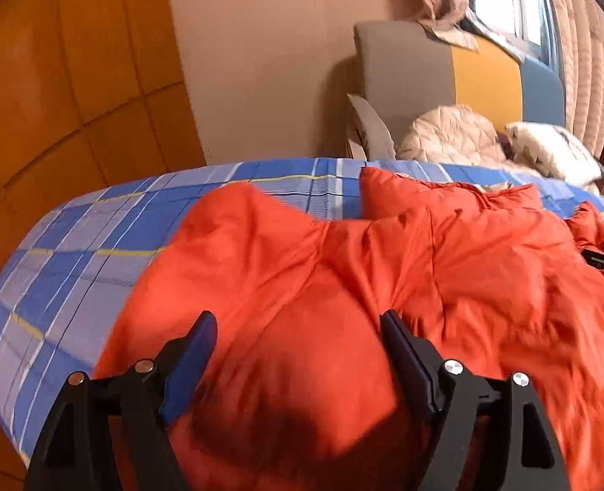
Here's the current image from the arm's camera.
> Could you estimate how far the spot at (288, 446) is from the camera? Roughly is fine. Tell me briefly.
7 cm.
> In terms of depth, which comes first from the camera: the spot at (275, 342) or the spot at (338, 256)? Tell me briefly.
The spot at (275, 342) is nearer.
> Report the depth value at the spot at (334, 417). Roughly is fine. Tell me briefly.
7 cm.
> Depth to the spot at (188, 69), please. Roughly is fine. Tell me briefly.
About 112 cm.
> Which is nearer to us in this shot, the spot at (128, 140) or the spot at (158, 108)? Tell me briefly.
The spot at (128, 140) sits closer.
